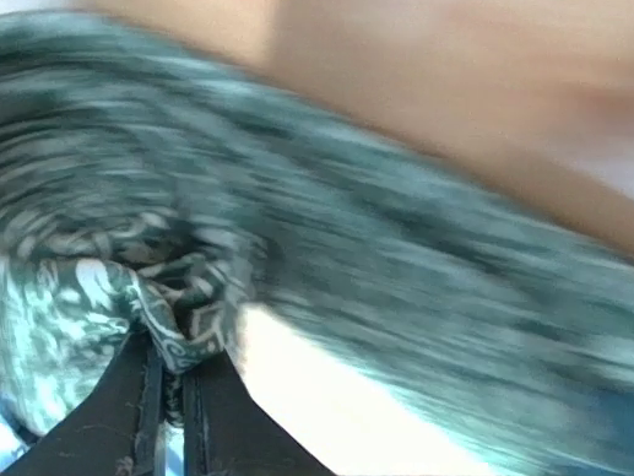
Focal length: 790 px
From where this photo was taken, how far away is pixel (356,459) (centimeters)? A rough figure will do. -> Looks like 23 cm.
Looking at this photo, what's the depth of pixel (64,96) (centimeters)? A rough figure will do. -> It's about 14 cm away.
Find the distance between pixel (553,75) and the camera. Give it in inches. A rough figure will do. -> It's roughly 3 in from the lens.
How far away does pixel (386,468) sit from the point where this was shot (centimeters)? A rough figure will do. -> That's 21 cm.
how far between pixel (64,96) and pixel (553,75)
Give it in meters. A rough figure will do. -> approx 0.09 m
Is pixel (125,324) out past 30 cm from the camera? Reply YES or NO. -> NO.
